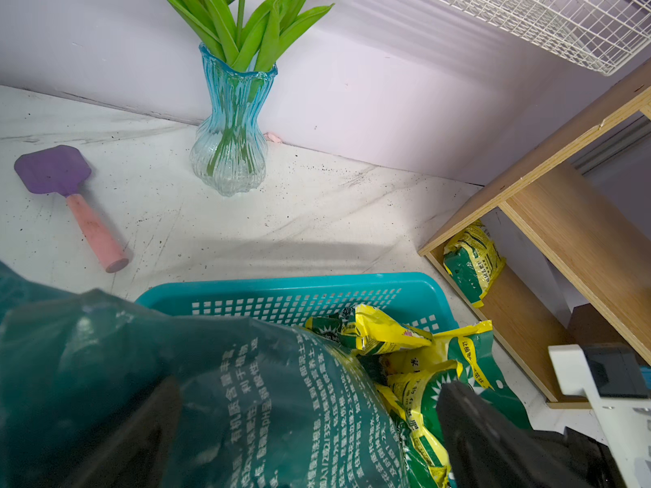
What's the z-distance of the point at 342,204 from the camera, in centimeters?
51.5 centimeters.
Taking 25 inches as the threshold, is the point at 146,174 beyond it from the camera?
nope
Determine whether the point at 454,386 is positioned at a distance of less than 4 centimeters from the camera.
nope
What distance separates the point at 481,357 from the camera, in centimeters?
30.8 centimeters.
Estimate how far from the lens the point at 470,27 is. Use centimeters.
It's roughly 38.2 centimeters from the lens.
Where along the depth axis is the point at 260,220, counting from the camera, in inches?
Approximately 17.1 inches.
